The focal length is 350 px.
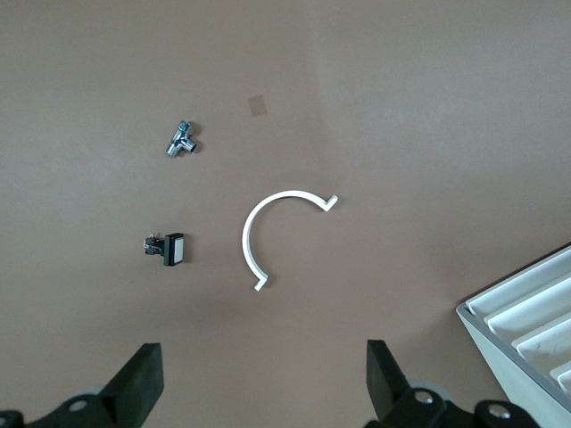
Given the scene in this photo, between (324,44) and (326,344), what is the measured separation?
48.9cm

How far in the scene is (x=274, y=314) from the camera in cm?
58.7

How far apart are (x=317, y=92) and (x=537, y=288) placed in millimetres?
460

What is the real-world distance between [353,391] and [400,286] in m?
0.203

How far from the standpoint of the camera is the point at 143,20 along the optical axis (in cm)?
54.1

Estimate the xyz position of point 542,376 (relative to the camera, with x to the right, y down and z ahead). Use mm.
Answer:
(270, 169, 364)

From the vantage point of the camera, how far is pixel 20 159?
1.893 ft

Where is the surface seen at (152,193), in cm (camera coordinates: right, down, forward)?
(-22.6, -4.0, 57.3)

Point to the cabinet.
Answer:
(527, 325)

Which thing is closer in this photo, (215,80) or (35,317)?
(215,80)

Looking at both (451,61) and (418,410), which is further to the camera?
(451,61)

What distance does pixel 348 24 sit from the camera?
1.728 feet

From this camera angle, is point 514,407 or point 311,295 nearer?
point 514,407

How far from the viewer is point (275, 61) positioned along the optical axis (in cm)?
53.8

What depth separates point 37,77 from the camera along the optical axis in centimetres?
55.9

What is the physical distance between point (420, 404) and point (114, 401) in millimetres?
97

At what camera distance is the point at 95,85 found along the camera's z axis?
55.6 cm

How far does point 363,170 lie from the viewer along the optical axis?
55.2 cm
